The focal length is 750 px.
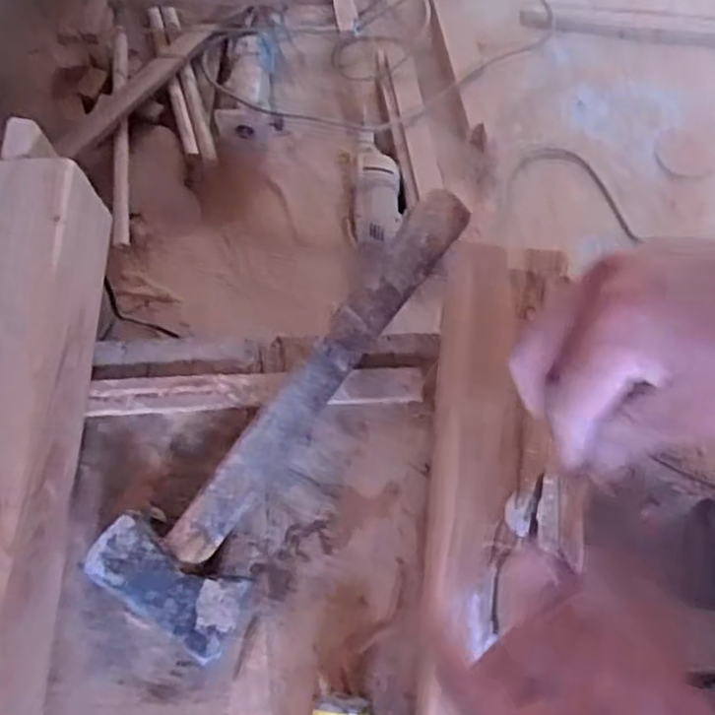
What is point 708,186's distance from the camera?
4.261 ft

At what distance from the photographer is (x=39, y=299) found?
426 millimetres

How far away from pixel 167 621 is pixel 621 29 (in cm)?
137.5

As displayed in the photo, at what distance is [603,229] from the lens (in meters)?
1.285

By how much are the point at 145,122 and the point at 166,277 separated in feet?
0.955

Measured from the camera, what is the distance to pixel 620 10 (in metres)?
1.405

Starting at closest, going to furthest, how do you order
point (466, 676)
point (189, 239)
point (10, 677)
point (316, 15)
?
point (466, 676) < point (10, 677) < point (189, 239) < point (316, 15)

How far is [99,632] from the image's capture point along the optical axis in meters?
0.451

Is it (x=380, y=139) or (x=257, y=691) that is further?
(x=380, y=139)

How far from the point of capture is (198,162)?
50.49 inches

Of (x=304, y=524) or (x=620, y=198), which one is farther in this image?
(x=620, y=198)

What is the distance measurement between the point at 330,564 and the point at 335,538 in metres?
0.016

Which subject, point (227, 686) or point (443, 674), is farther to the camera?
point (227, 686)

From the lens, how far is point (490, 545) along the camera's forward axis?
388 millimetres

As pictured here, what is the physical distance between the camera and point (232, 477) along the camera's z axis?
445mm

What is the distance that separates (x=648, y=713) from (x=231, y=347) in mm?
338

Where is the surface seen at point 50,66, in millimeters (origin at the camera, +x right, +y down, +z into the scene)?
(-546, -518, 1341)

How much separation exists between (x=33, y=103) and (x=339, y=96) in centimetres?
53.2

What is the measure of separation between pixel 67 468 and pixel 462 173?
104.7 centimetres

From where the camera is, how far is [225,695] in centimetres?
43.7

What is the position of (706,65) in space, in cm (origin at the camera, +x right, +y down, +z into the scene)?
(64.1, -53.6, 138.3)

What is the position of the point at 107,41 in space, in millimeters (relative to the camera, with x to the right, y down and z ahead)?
(-449, -567, 1354)

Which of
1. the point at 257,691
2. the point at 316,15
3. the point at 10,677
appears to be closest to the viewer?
the point at 10,677
